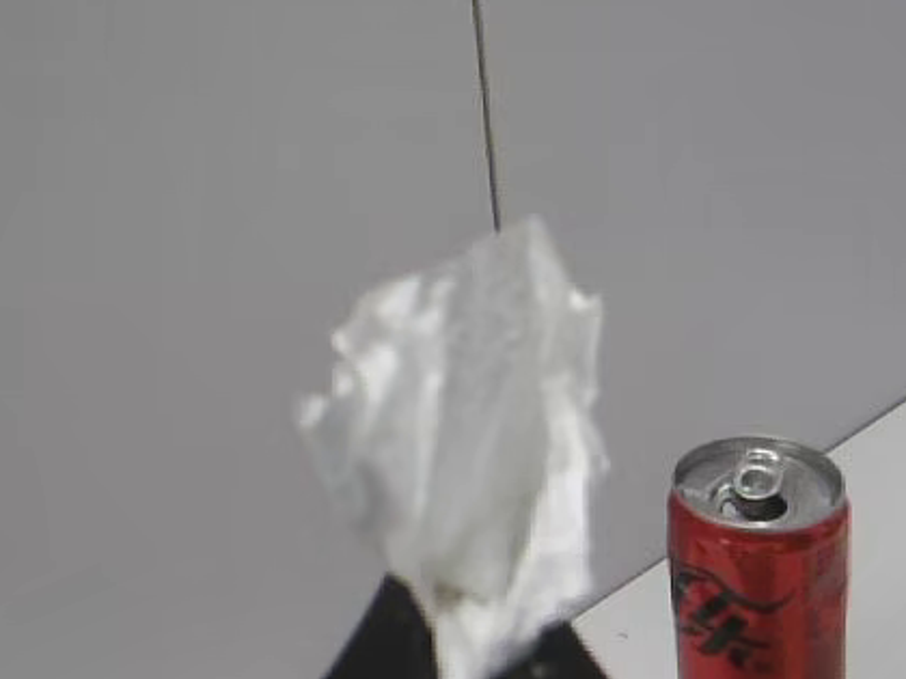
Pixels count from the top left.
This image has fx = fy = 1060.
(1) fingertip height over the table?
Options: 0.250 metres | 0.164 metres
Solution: 0.250 metres
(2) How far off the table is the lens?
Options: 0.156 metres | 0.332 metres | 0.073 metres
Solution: 0.332 metres
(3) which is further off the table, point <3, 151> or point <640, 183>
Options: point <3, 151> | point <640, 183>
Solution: point <3, 151>
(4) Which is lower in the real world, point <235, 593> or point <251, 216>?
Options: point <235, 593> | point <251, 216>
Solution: point <235, 593>
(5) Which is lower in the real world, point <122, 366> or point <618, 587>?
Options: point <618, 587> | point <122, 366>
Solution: point <618, 587>
